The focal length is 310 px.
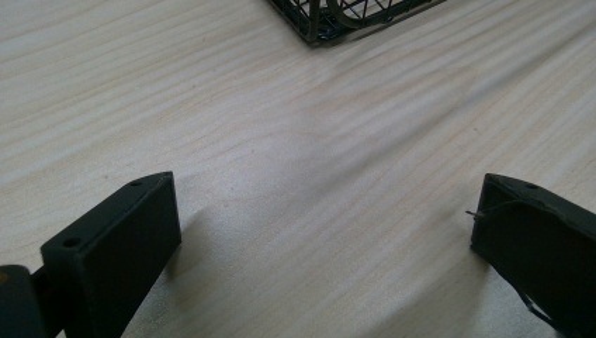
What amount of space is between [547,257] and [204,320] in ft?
0.288

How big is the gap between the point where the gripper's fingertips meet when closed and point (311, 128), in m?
0.024

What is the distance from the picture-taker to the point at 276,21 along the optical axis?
0.472ft

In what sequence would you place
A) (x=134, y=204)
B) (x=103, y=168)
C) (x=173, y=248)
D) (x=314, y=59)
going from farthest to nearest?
(x=314, y=59) → (x=103, y=168) → (x=173, y=248) → (x=134, y=204)

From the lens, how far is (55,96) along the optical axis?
12.6 cm

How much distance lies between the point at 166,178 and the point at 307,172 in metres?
0.048

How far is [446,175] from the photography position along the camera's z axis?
10.8 cm

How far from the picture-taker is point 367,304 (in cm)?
9.0

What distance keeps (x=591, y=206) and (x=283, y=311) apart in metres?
0.107

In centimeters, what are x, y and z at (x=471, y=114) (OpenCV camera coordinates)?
(6.8, -2.1, 11.9)

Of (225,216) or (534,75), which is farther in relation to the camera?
(534,75)

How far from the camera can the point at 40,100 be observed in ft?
0.411

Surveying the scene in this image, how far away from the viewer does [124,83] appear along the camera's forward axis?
0.129 metres

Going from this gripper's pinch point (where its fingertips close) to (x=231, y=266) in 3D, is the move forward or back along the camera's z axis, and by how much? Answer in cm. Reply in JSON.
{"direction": "back", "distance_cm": 1.8}

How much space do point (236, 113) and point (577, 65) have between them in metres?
0.144

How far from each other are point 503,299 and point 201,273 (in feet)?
0.300

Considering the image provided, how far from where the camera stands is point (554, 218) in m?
0.062

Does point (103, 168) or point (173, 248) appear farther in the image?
point (103, 168)

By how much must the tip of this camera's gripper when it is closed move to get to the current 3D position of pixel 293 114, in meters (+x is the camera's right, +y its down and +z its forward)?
(-0.012, -0.029, 0.006)

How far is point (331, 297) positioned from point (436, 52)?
0.111 metres

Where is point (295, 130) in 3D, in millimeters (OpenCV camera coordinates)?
(-1, -15, 117)

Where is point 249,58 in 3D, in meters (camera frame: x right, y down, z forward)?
(-0.021, -0.049, 0.134)

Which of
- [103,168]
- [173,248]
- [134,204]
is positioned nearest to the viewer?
[134,204]

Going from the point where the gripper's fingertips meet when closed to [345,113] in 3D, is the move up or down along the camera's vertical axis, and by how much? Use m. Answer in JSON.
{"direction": "up", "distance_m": 0.029}

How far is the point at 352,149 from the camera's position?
0.113 m

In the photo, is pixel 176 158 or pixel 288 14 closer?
pixel 176 158

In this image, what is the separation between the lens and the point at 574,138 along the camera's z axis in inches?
4.45
